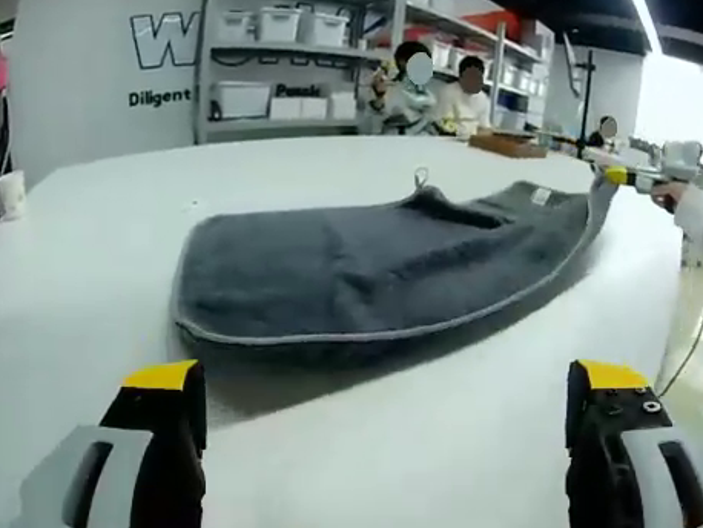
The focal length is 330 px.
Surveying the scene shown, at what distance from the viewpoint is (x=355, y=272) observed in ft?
1.056

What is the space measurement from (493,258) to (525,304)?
0.262 ft

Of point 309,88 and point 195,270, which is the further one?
point 309,88

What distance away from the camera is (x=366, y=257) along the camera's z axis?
0.359 m

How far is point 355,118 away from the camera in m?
2.427

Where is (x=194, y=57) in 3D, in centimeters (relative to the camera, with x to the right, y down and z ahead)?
(-130.4, -156.2, 197.6)

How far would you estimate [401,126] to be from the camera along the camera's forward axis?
169.0cm

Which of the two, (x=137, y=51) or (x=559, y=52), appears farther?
(x=559, y=52)

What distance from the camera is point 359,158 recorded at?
84.5cm

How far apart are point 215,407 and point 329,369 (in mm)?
85

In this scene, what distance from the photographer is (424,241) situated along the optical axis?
40.1cm

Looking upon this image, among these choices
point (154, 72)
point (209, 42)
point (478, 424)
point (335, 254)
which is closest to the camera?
point (478, 424)

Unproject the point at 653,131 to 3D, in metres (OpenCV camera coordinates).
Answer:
(5.006, -2.048, 3.309)

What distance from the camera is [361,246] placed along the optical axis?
380 millimetres

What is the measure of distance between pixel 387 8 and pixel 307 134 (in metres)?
1.444

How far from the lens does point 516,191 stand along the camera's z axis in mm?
609

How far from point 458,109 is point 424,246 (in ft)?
6.686
